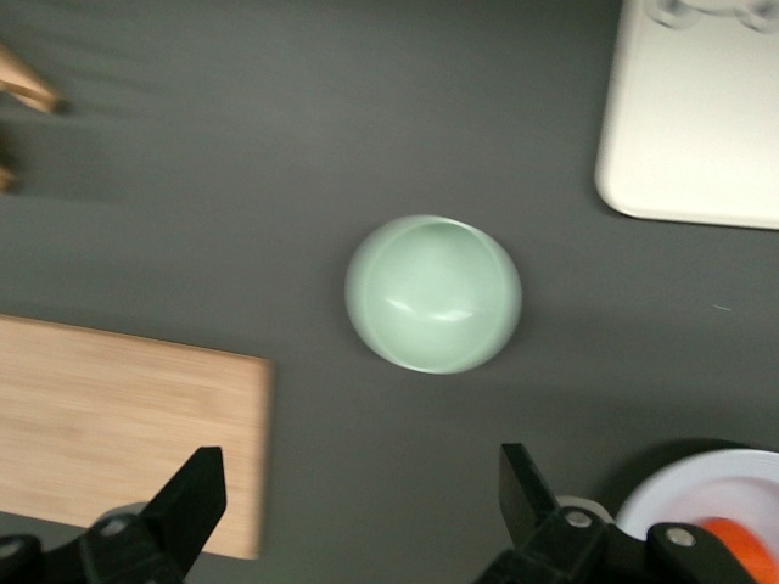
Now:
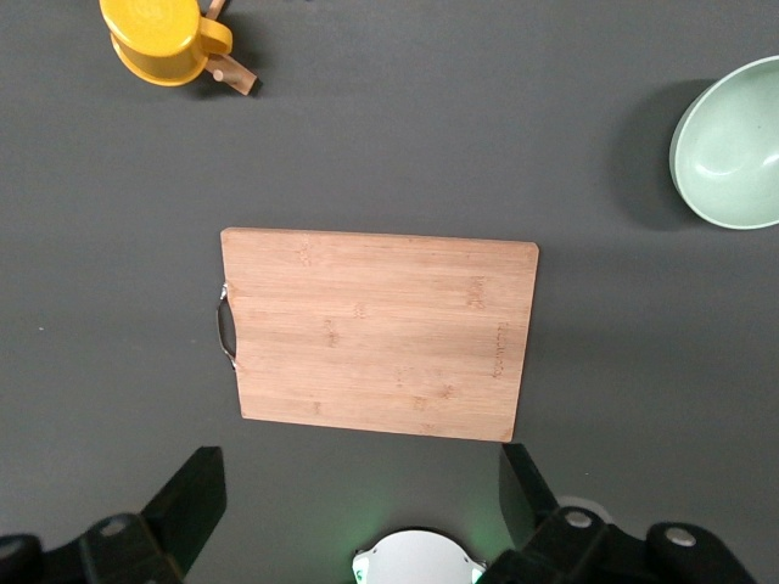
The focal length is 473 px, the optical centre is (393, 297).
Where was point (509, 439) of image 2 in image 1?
[248, 556]
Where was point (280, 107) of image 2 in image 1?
[34, 206]
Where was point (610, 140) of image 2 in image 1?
[329, 270]
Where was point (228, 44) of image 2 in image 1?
out of view
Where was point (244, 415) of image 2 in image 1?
out of view
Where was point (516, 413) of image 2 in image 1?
[260, 530]
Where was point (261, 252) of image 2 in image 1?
[6, 339]
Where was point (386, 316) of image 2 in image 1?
[123, 416]
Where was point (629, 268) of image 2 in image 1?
[356, 394]
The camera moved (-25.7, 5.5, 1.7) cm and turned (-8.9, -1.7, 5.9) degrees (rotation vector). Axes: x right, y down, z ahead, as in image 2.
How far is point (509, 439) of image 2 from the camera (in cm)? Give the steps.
Same point in image 1: (248, 556)
Lens distortion: small
Corrected for the turn = (248, 556) rotated by (8.9, 1.7, -5.9) degrees = (294, 477)
Shift in x = 294 - 509 = -215 px
Pixels from centre = 294 - 393 = -99 px
Depth = (focal length × move right - pixels from centre × move ahead) / shift = (473 × (-25.7) - (-99) × 1.7) / (-215) = (-12156.1 - (-168.3)) / (-215) = -11987.8 / (-215) = 55.8 cm
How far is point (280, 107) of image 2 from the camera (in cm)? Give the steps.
Same point in image 1: (34, 206)
Lens distortion: small
Corrected for the turn = (34, 206) rotated by (8.9, 1.7, -5.9) degrees = (32, 168)
Shift in x = 32 - 280 = -248 px
Pixels from centre = 32 - 393 = -361 px
Depth = (focal length × move right - pixels from centre × move ahead) / shift = (473 × (-25.7) - (-361) × 1.7) / (-248) = (-12156.1 - (-613.7)) / (-248) = -11542.4 / (-248) = 46.5 cm
